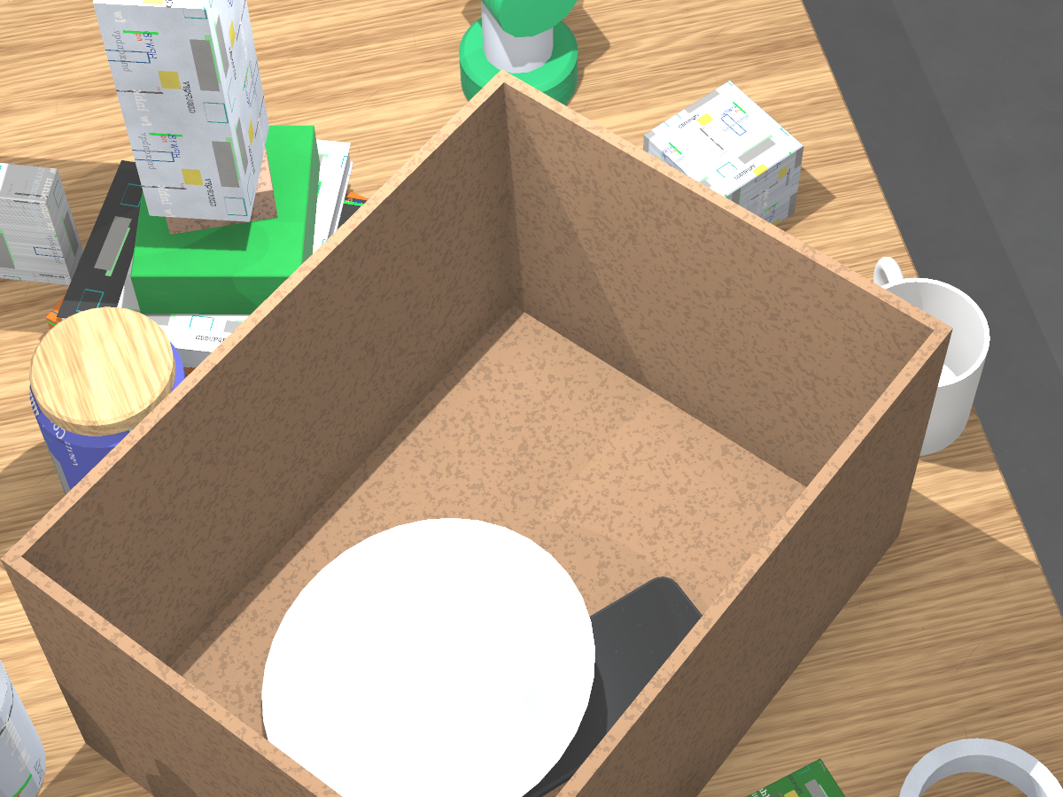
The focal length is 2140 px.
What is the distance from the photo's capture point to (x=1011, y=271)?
2.52 meters

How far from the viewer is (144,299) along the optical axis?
4.317 feet

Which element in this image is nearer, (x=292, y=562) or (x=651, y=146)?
(x=292, y=562)

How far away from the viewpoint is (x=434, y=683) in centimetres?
123.1

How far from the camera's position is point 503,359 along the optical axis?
1374 millimetres

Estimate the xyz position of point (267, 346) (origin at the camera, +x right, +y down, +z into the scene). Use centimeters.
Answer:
(-14.2, -2.8, 114.9)

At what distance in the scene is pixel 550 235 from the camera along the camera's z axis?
1303 millimetres

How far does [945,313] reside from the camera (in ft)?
4.35

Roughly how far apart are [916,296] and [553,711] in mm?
352

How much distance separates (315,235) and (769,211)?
300 mm

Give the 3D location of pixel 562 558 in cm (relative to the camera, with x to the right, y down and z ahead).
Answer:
(1.9, 9.7, 129.4)

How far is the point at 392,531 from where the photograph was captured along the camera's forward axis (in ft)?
4.18

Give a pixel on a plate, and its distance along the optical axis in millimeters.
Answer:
(431,665), 1237 millimeters

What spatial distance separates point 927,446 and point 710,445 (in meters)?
0.13

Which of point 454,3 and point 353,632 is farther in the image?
point 454,3

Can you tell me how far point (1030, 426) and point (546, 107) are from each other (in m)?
1.33

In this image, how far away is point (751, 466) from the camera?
1327mm

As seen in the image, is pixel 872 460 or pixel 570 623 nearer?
pixel 872 460
